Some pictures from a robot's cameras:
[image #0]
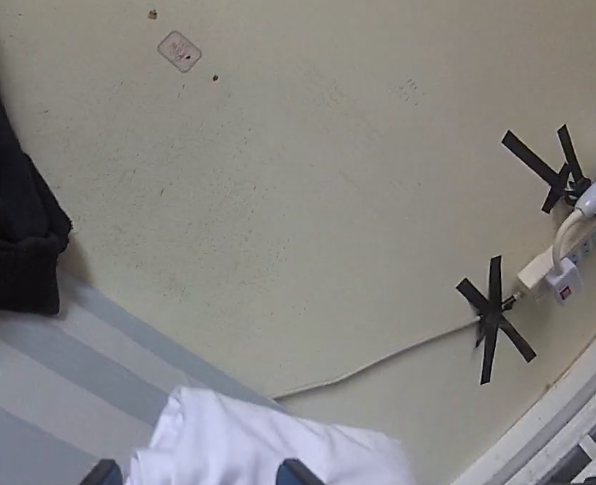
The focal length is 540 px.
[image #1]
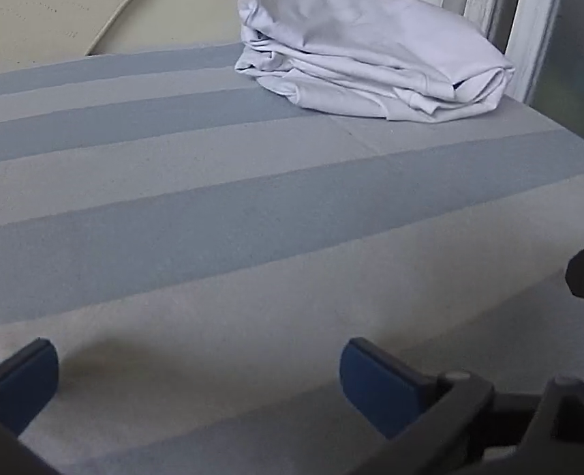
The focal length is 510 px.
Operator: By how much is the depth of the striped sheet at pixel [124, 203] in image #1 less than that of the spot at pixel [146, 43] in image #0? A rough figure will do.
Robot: 19 cm
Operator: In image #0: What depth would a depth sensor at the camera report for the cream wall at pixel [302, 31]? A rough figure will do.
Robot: 46 cm
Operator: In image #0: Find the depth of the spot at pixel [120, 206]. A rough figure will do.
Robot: 46 cm
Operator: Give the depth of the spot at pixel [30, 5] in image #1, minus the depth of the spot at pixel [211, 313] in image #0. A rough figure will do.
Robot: -18 cm
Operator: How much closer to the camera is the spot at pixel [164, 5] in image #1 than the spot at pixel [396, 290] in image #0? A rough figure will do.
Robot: 18 cm
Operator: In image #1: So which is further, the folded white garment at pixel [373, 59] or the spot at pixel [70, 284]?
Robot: the folded white garment at pixel [373, 59]
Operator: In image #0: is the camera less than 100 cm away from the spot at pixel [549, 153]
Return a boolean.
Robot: true
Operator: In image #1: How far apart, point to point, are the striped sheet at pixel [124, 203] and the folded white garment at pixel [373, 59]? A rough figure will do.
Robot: 22 cm
